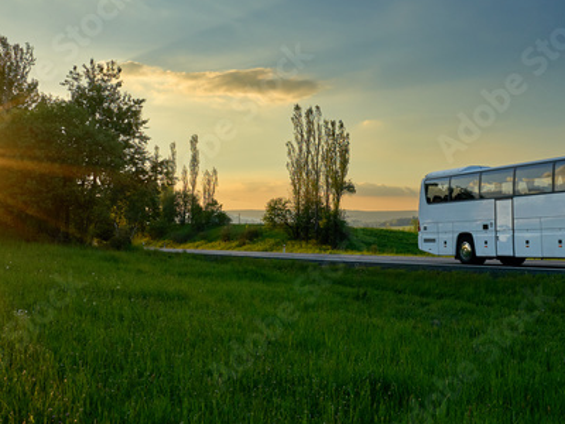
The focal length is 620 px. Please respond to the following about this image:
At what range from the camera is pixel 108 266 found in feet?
69.0

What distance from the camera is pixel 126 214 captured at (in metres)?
40.3

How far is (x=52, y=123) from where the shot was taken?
118ft

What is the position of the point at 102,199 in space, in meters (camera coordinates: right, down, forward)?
(-10.08, -0.91, 37.81)

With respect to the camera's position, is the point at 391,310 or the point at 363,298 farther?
the point at 363,298

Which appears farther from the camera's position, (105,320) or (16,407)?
(105,320)

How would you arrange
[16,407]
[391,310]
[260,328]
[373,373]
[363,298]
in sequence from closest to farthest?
[16,407] < [373,373] < [260,328] < [391,310] < [363,298]

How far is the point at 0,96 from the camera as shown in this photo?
1704 inches

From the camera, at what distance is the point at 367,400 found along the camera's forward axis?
6.04 meters

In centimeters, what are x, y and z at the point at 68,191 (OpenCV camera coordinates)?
(-1168, -137, 3690)

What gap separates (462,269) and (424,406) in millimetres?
16892

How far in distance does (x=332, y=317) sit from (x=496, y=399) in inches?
212

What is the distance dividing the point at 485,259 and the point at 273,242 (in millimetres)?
36158

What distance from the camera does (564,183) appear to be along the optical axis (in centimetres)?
2234

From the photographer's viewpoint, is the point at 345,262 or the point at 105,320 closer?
the point at 105,320

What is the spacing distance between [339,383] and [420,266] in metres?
20.0

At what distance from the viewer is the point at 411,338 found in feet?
31.4

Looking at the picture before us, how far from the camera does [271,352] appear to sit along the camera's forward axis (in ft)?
26.5

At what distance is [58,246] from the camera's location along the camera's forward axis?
32614 mm

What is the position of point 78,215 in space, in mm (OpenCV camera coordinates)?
(-11397, -37, 37956)

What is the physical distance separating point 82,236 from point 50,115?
7.19 meters

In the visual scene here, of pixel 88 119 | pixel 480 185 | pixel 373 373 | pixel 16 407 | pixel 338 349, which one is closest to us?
pixel 16 407

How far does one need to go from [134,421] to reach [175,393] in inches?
35.3
